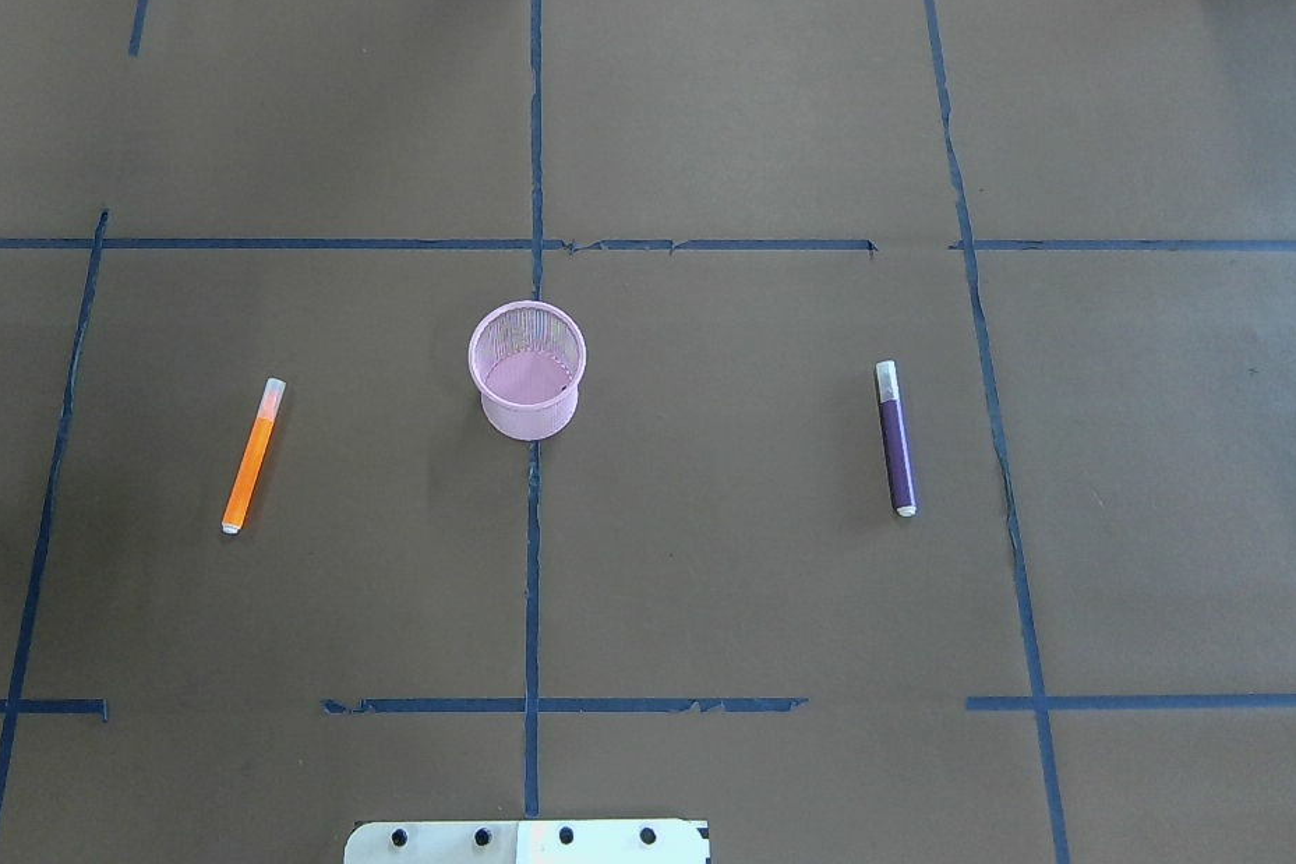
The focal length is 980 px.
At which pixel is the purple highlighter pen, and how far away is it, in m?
(897, 452), 0.826 m
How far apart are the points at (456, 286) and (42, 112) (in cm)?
44.5
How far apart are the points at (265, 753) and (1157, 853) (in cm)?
67.2
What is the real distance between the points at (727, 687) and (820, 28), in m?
0.646
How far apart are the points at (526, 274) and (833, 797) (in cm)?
49.5
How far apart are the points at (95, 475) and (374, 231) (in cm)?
31.8
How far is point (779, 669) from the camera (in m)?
0.768
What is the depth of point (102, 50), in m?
0.974
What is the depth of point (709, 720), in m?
0.755
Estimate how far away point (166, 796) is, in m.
0.733
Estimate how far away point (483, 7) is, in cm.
98.9
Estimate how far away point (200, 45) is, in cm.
97.4
